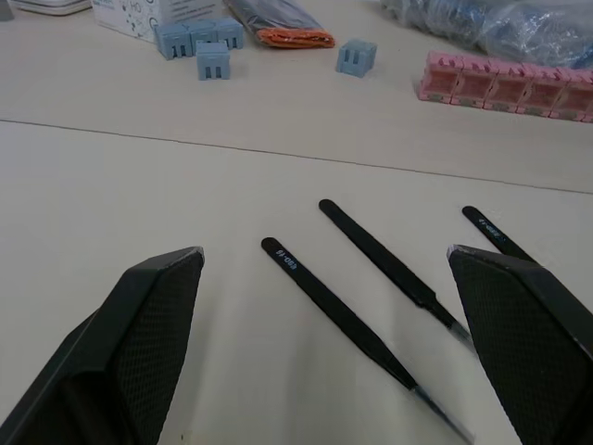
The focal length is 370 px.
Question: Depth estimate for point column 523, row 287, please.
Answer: ~7.0 centimeters.

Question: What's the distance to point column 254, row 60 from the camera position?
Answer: ~33.9 centimeters.

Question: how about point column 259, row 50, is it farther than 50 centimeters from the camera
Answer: No.

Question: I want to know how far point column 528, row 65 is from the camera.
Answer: ~28.2 centimeters.

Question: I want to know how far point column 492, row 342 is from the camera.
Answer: ~8.2 centimeters.

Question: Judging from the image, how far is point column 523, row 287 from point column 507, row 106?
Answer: ~27.0 centimeters.

